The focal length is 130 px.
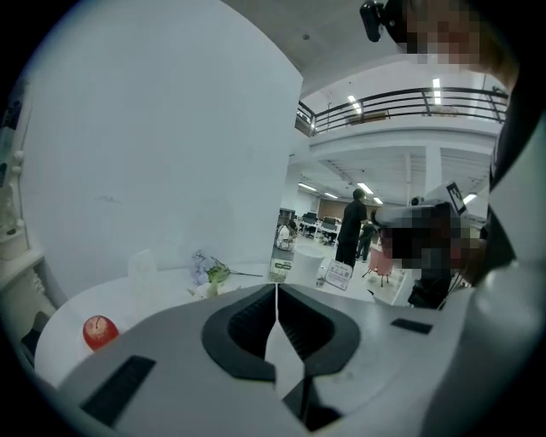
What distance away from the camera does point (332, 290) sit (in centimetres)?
52.1

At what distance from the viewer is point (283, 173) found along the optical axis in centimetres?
71.6

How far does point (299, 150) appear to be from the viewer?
9.388 feet

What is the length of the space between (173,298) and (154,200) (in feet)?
1.187

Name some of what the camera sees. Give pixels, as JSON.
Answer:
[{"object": "apple", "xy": [100, 332]}]

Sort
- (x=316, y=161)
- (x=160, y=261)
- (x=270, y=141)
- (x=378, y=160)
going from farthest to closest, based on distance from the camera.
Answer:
(x=316, y=161) → (x=378, y=160) → (x=270, y=141) → (x=160, y=261)

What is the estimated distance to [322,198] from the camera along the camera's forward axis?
4.851 m

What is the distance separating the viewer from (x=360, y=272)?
3.000m

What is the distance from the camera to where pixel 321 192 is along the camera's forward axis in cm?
451.6

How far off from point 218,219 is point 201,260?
194mm

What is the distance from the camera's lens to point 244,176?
0.585 meters

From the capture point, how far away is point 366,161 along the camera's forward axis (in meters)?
2.552

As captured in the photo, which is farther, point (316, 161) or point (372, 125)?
point (316, 161)

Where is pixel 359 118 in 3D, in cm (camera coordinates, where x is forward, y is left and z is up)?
(203.7, -187.5, 219.6)

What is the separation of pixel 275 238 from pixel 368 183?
11.957 ft

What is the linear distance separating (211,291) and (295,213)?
171.10 inches

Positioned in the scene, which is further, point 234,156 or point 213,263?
point 234,156

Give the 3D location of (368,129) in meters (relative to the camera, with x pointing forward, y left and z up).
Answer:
(1.699, -1.697, 1.609)
